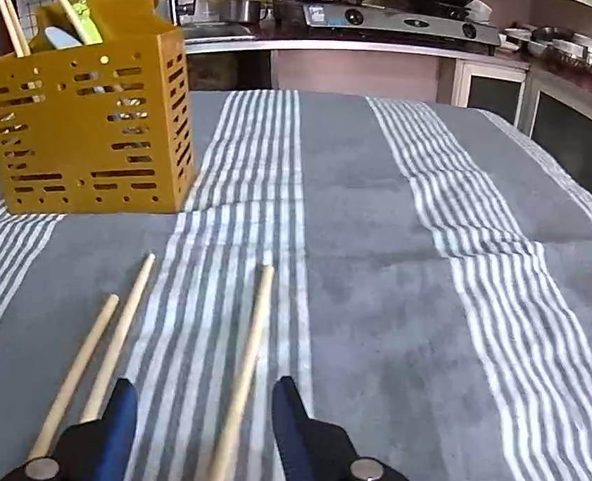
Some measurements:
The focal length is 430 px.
Between the striped grey cloth at (412, 249) and the stove at (398, 17), the one more in the foreground is the striped grey cloth.
As far as I can tell, the point at (221, 406) is 17.7 cm from the camera.
Seen from the camera, the point at (526, 426) lies at a depth of 17.2 cm.
Measured from the camera, the point at (24, 313) is 21.1 cm away.
